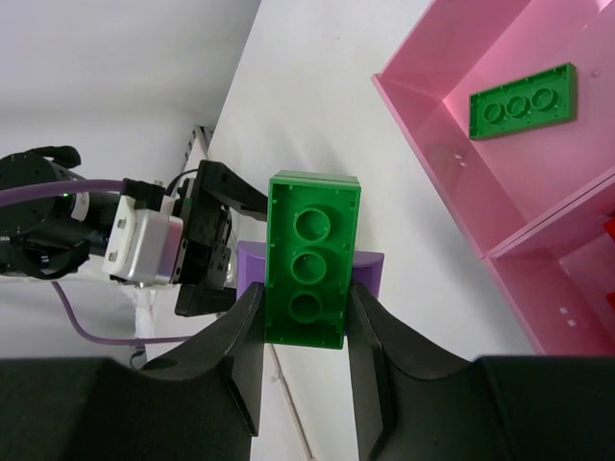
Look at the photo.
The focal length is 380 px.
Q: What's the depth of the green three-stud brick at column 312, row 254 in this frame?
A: approximately 134 mm
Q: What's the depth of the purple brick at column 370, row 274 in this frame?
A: approximately 151 mm
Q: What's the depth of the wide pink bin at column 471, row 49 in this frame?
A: approximately 264 mm
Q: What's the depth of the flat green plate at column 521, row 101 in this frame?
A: approximately 239 mm
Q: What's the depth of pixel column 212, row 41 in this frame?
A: approximately 694 mm
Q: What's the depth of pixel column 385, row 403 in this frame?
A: approximately 74 mm
